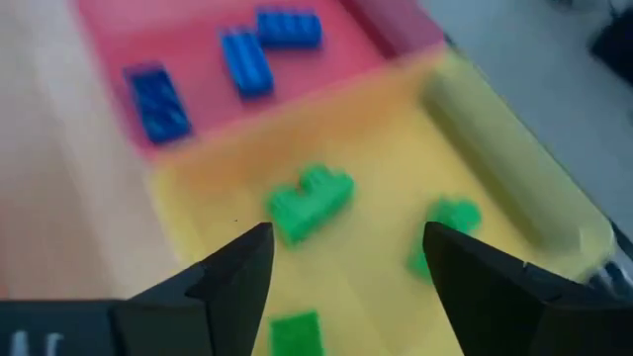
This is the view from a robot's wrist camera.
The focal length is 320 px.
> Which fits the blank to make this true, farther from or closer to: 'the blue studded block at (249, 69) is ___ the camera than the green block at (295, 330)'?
farther from
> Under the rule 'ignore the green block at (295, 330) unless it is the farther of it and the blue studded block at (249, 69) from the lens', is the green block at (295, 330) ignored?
yes
